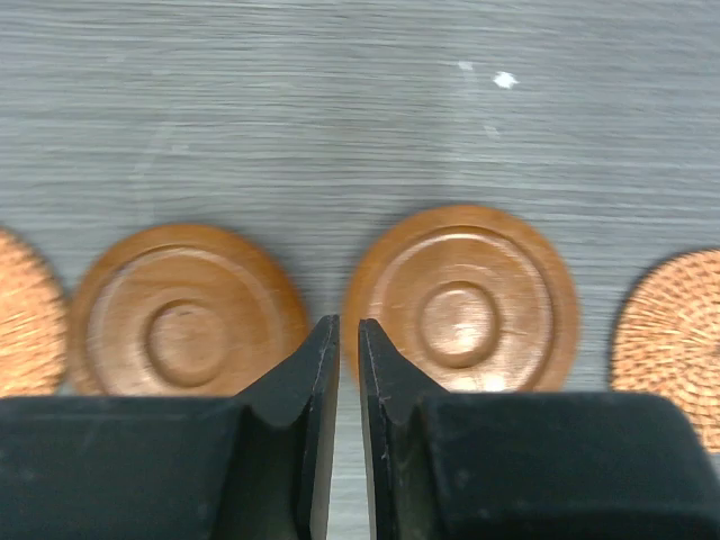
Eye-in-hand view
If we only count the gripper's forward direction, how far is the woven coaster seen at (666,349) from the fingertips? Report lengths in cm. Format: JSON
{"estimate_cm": 2.4}

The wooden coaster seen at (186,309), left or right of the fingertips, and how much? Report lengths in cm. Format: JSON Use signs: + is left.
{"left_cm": 7.3}

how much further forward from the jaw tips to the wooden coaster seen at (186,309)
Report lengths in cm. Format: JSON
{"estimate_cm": 3.2}

